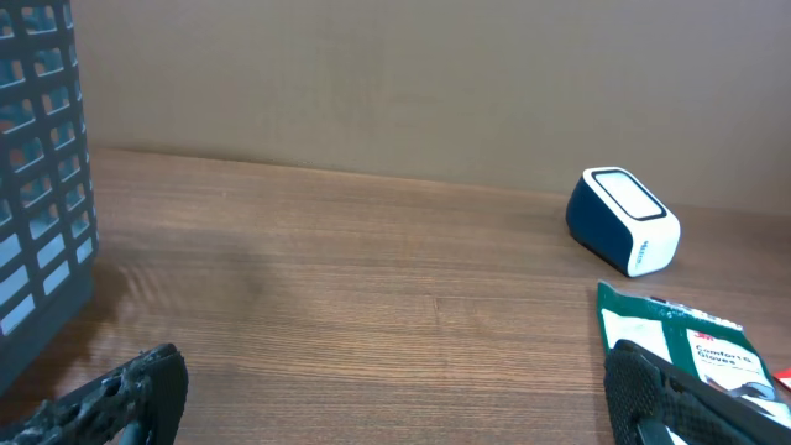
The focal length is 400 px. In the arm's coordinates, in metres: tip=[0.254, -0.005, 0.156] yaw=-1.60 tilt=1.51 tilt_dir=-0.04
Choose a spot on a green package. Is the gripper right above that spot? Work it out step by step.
Green package: pixel (692, 344)
Spot straight below the gripper: below the image
Error right in the image ≈ 0.285 m
Error up in the image ≈ 0.188 m
Image right, in the arm's axes = (cos(yaw), sin(yaw)) = (cos(-1.60), sin(-1.60)) = (-0.029, -1.000)
Image up, in the arm's axes = (-sin(yaw), cos(yaw)) = (1.000, -0.029)
Move = error right · image right + error up · image up = 0.285 · (-0.029, -1.000) + 0.188 · (1.000, -0.029) = (0.180, -0.290) m
New position = tip + move = (0.254, -0.005) + (0.180, -0.290) = (0.434, -0.295) m
Length of the move = √(0.180² + (-0.290)²) = 0.341 m
Lined up (within 0.02 m)? 0.341 ≥ 0.02, so no
